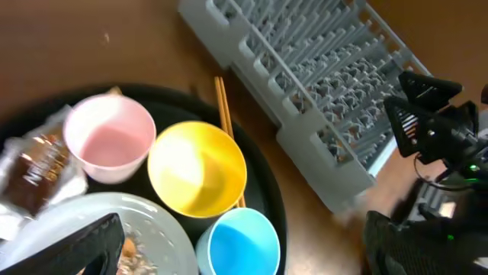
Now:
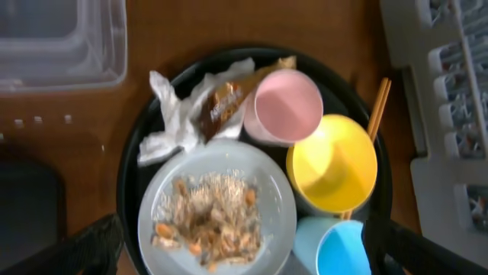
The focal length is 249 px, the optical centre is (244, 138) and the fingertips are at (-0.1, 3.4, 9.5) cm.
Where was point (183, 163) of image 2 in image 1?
[17, 253]
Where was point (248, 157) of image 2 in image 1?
[109, 206]
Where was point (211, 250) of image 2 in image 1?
out of view
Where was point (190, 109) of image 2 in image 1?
out of view
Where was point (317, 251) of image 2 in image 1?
[208, 253]
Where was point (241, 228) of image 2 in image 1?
out of view
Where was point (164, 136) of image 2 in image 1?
out of view
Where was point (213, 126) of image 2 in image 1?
[36, 193]
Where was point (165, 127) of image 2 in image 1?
out of view
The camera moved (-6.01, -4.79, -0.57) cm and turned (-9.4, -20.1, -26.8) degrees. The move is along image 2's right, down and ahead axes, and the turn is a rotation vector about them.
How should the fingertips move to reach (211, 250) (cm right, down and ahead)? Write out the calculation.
Same point in image 1: out of view, so can't triangulate
Depth ≈ 28.3 cm
Right of the camera ≈ -3.8 cm
Down from the camera ≈ 12.9 cm
From the fingertips = (right, down, depth) - fingertips = (-3.8, 12.9, 28.3) - (-0.1, 3.4, 9.5) = (-3.7, 9.5, 18.8) cm
If I closed now, would that point be between the fingertips? no
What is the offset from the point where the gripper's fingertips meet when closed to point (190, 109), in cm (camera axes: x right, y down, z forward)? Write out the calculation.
Same point in image 1: out of view, so can't triangulate
Depth ≈ 26.7 cm
Right of the camera = (x - centre x) · depth / focal length = (190 - 244) · 26.7 / 249 = -5.8 cm
Down from the camera = (y - centre y) · depth / focal length = (109 - 138) · 26.7 / 249 = -3.1 cm
From the fingertips = (right, down, depth) - fingertips = (-5.8, -3.1, 26.7) - (-0.1, 3.4, 9.5) = (-5.7, -6.5, 17.2) cm
If I closed now, would that point be between the fingertips? no
